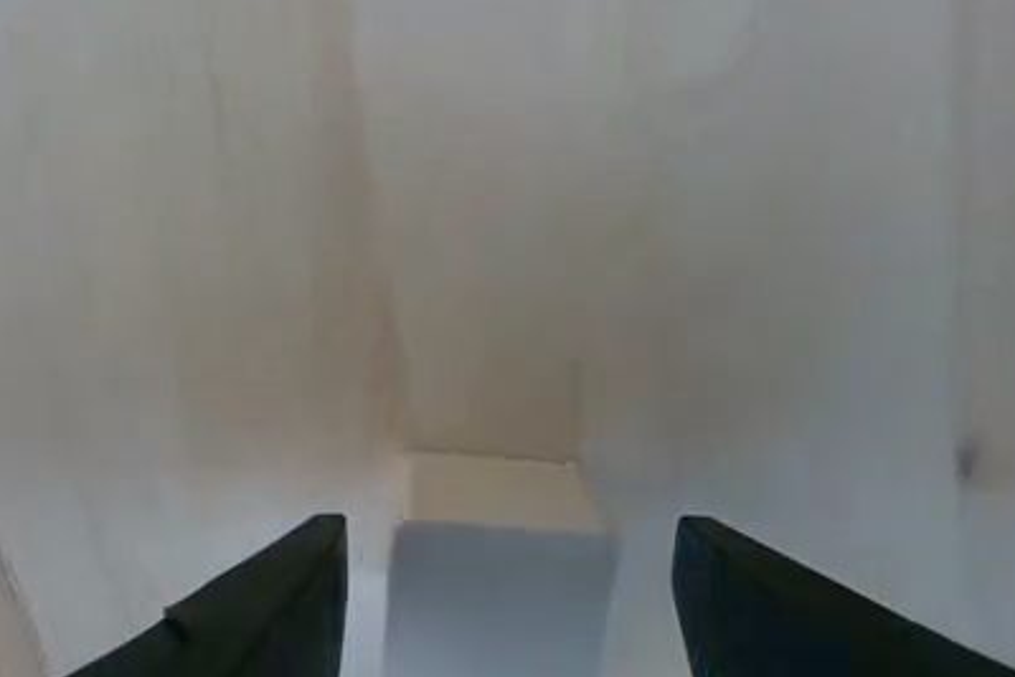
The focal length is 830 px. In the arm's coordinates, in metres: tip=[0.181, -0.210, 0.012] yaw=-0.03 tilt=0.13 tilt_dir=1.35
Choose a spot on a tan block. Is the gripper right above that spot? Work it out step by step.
Tan block: pixel (496, 614)
Going straight down, the gripper lands at: (524, 552)
Offset right in the image ≈ -0.005 m
Offset up in the image ≈ -0.009 m
Image right, in the arm's axes = (cos(yaw), sin(yaw)) = (cos(-0.03), sin(-0.03)) = (1.000, -0.030)
Image up, in the arm's axes = (-sin(yaw), cos(yaw)) = (0.030, 1.000)
Move = offset right × image right + offset up × image up = -0.005 × (1.000, -0.030) + (-0.009) × (0.030, 1.000) = (-0.005, -0.009) m
Goal = tip + move = (0.181, -0.210) + (-0.005, -0.009) = (0.176, -0.219) m
Distance to move = √((-0.005)² + (-0.009)²) = 0.010 m
Lined up (within 0.02 m)? 0.010 < 0.02, so yes
